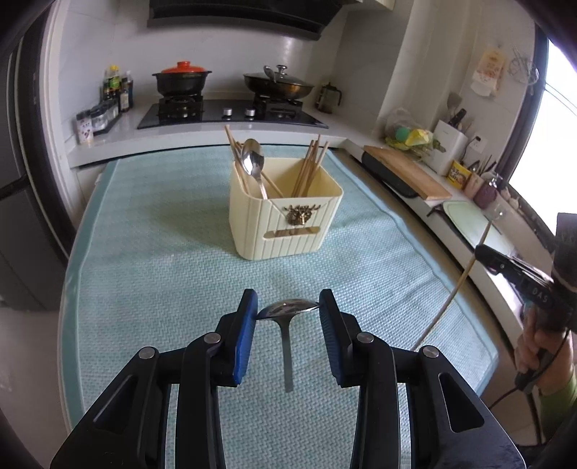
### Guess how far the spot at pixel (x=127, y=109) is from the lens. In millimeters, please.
713

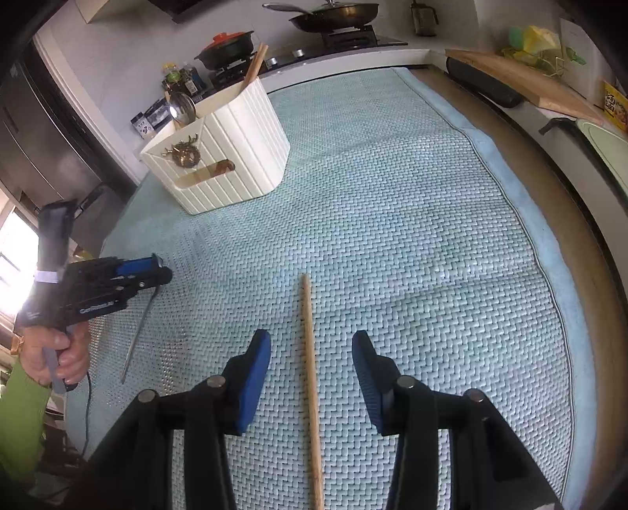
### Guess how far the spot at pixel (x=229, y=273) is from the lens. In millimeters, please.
235

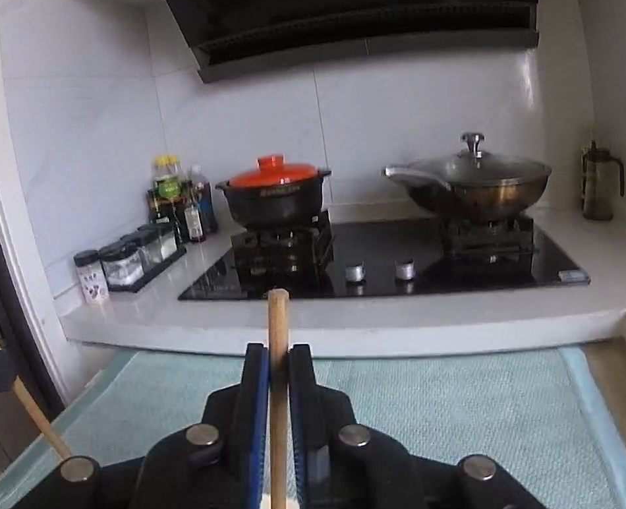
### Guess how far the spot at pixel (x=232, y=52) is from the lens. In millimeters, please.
930

